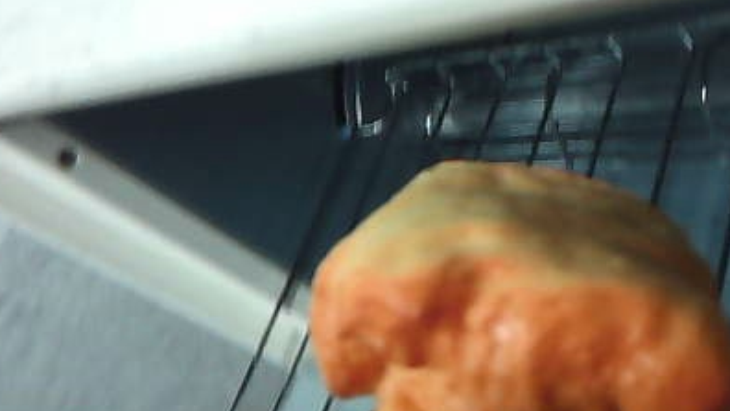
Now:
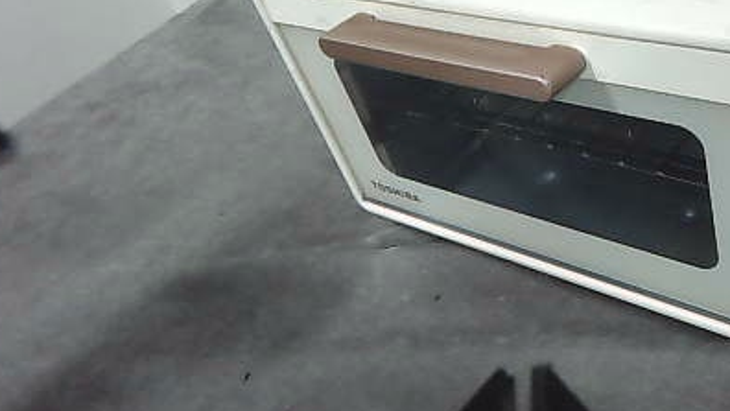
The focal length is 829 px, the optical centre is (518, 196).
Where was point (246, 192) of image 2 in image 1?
[177, 383]
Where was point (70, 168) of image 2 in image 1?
out of view
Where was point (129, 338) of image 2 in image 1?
out of view
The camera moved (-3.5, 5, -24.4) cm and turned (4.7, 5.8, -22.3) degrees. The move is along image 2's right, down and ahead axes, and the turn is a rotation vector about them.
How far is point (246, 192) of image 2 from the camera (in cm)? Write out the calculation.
In image 1: (177, 383)
Lens distortion: small
With the camera's turn undone = (177, 383) rotated by (-4.7, -5.8, 22.3) degrees = (6, 294)
Disparity in x = 6 - 246 = -240 px
Pixels from centre = 6 - 518 = -512 px
Depth = (focal length * move right - pixels from centre * move ahead) / disparity = (829 * (-3.5) - (-512) * (-24.4)) / (-240) = (-2901.5 - 12492.8) / (-240) = -15394.3 / (-240) = 64.1 cm
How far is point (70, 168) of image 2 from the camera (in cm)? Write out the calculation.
In image 1: out of view, so can't triangulate
Depth ≈ 73.1 cm
